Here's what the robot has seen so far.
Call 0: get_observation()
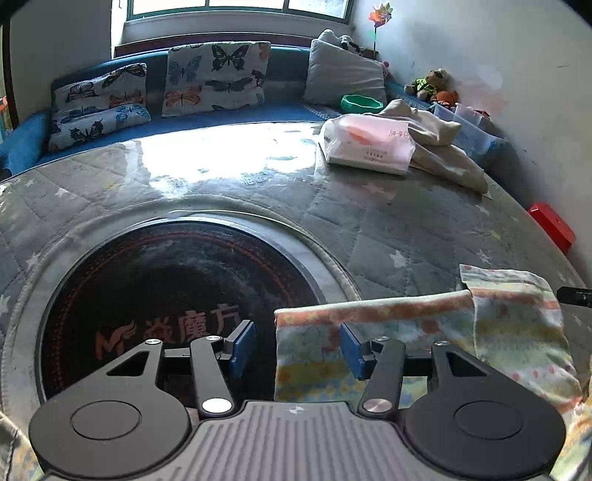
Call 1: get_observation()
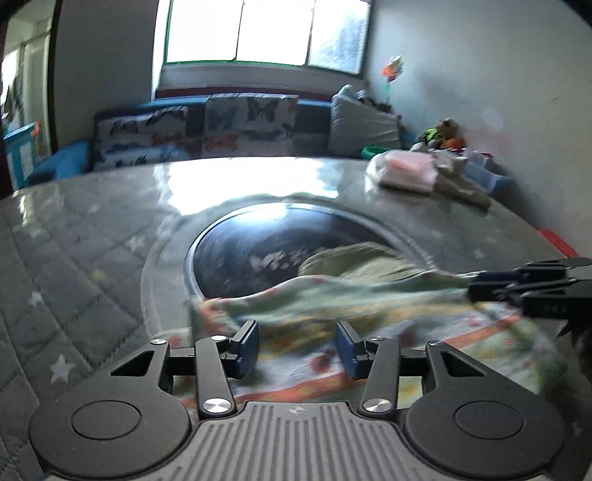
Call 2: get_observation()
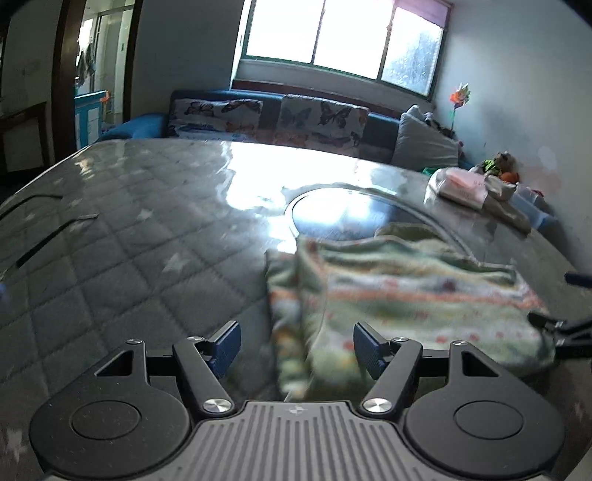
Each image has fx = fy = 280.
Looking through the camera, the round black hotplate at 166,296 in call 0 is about 0.191 m away.
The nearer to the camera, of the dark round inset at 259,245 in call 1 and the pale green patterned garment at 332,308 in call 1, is the pale green patterned garment.
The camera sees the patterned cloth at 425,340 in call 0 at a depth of 0.185 m.
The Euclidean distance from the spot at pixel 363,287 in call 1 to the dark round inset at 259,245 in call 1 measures 0.125 m.
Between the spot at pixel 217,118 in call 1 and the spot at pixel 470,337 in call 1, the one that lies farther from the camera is the spot at pixel 217,118 in call 1.
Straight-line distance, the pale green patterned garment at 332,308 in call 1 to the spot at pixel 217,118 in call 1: 1.702 m.
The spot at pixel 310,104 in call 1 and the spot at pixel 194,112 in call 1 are 0.817 m apart.
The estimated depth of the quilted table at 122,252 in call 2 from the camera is 0.220 m.
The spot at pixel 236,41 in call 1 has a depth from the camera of 1.924 m.
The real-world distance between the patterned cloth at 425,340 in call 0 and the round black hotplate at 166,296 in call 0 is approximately 0.198 m.
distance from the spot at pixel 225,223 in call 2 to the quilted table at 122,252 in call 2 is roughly 0.115 m
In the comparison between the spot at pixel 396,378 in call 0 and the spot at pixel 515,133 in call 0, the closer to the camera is the spot at pixel 396,378 in call 0.
